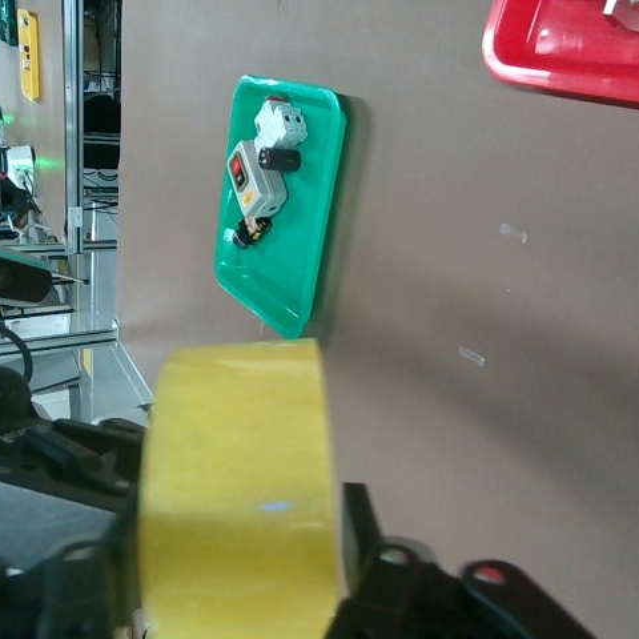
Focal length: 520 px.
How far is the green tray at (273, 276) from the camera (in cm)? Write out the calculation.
True size ≈ 33.0 cm
Edge pixels: (256, 313), (294, 82)
Apparent size = √((294 − 256)² + (313 − 82)²) = 234 px
Depth = focal length × true size / apparent size = 520 × 33.0 / 234 = 73.3 cm
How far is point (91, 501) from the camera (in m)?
0.16
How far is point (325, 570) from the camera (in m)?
0.12
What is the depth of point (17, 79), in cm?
249.9
